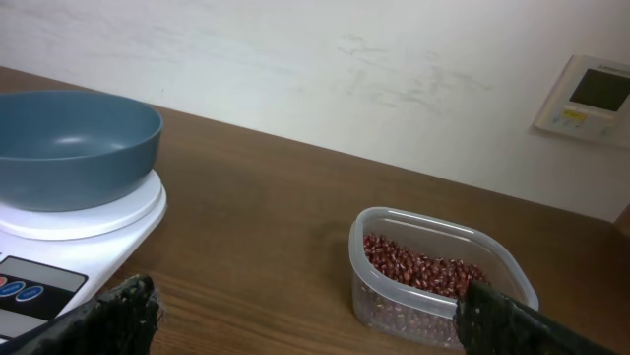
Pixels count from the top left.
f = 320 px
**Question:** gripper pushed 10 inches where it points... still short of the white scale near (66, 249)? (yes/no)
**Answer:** no

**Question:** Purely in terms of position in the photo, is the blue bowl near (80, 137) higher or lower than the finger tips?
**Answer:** higher

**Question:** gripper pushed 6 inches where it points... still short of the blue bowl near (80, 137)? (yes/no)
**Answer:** yes

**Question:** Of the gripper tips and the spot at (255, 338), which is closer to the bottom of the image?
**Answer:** the spot at (255, 338)

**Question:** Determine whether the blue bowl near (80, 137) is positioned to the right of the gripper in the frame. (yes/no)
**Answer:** no

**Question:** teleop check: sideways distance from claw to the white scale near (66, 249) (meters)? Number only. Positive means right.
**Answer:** -0.209

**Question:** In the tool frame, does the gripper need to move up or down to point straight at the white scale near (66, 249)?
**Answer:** down

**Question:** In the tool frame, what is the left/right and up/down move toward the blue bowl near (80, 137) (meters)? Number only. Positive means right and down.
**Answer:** (-0.272, 0.041)

